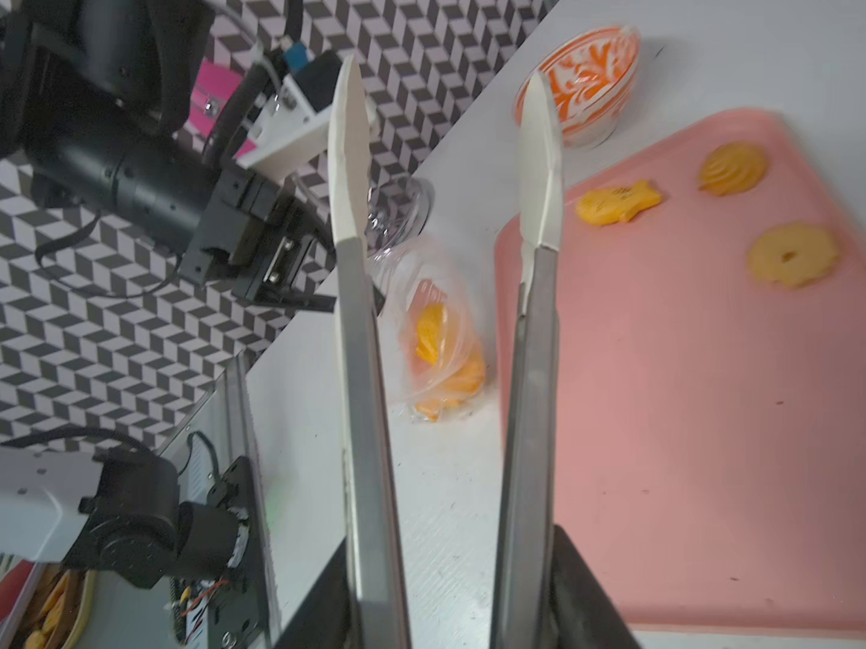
How far does the hand have to reach forward to get level with the pink plastic tray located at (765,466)? (Unit: cm) -> 8.7 centimetres
Relative to where the hand is now, is the pink plastic tray left or right? -> Right
